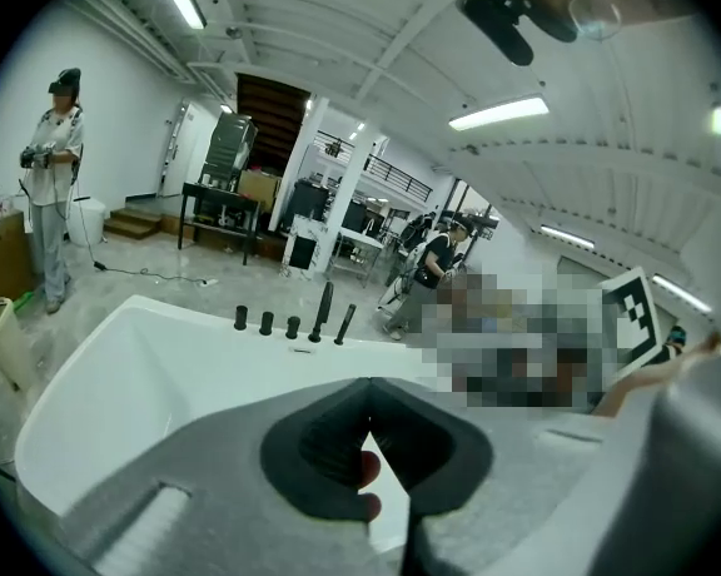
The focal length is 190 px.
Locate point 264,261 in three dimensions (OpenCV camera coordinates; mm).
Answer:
(-1423, -400, 2657)

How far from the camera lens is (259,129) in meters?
2.810

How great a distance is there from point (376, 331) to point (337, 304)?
58.4 cm

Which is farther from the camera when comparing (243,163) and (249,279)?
(243,163)

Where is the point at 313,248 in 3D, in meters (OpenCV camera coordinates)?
(-0.615, -0.516, 2.423)

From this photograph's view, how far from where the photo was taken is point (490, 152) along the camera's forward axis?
2067mm

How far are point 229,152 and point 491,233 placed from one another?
25.193 ft

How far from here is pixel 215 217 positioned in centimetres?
229.3

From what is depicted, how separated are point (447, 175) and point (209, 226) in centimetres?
1014.0

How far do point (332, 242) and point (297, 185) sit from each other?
1.084m

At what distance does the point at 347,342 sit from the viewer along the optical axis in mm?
832

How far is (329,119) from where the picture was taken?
6315mm

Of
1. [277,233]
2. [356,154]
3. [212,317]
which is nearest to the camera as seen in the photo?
[212,317]

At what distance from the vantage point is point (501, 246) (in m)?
5.436

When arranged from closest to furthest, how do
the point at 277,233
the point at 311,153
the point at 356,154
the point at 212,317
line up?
1. the point at 212,317
2. the point at 356,154
3. the point at 277,233
4. the point at 311,153

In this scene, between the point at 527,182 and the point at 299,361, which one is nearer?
the point at 299,361

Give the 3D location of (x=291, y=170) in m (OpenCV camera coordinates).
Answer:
(-1.088, -1.813, 2.598)

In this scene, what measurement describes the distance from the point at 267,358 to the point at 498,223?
764.5cm

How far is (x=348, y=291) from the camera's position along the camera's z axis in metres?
2.854

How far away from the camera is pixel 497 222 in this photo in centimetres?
569.2

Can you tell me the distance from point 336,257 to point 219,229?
1717mm

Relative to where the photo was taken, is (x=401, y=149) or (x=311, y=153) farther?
(x=401, y=149)

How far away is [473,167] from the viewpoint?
115.42 inches
